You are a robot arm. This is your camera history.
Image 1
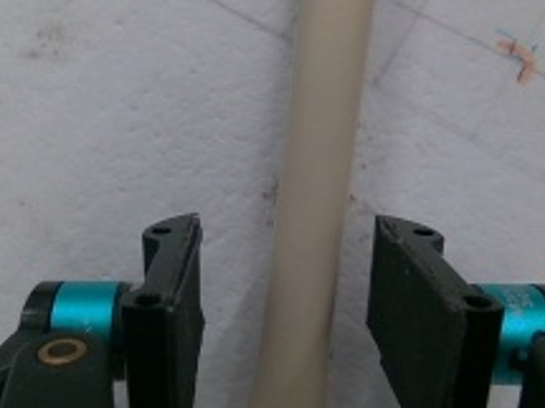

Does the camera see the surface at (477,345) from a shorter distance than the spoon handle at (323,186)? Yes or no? Yes
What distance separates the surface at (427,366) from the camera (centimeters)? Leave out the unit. 7.7
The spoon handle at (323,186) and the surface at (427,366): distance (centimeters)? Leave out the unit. 5.2
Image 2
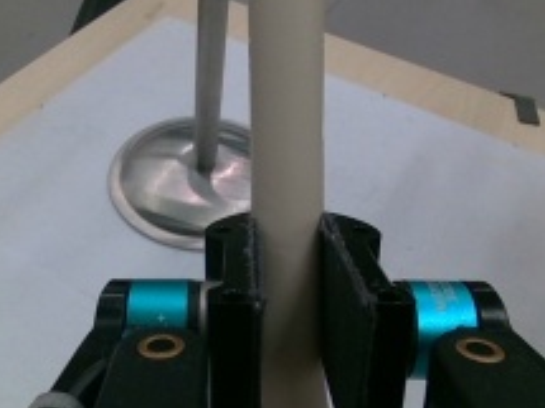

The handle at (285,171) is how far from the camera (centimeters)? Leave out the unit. 9.8
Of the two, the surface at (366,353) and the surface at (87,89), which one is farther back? surface at (87,89)
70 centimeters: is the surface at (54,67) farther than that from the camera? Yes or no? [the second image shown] No
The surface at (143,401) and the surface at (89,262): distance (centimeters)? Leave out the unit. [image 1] 5.6
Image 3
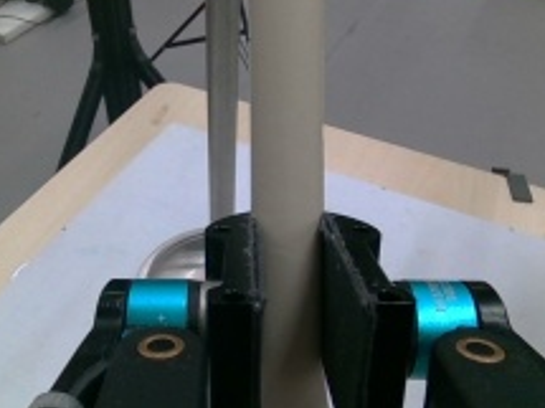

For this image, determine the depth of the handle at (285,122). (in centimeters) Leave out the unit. 9.8
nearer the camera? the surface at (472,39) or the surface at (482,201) surface at (482,201)
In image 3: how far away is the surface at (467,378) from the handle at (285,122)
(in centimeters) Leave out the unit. 5.2
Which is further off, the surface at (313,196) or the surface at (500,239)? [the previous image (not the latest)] surface at (500,239)
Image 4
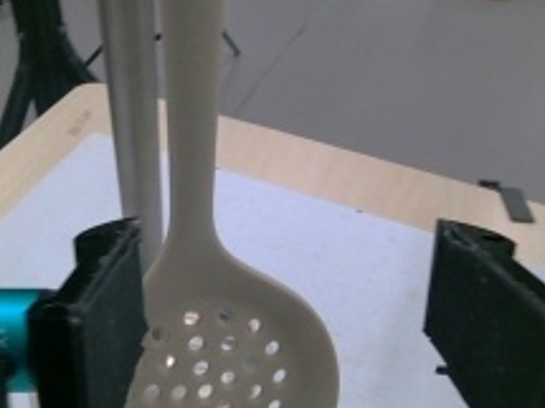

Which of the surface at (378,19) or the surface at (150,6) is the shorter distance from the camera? surface at (150,6)
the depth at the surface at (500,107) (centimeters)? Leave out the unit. 184.8
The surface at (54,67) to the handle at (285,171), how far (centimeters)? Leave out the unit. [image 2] 50.6
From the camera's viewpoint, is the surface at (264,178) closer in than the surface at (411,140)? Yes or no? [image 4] Yes
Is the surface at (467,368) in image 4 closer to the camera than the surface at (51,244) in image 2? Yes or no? Yes
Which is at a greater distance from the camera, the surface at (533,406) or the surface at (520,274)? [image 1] surface at (520,274)
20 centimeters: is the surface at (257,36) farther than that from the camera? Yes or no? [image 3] No
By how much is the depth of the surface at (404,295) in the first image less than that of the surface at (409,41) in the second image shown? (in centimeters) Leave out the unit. 177.9
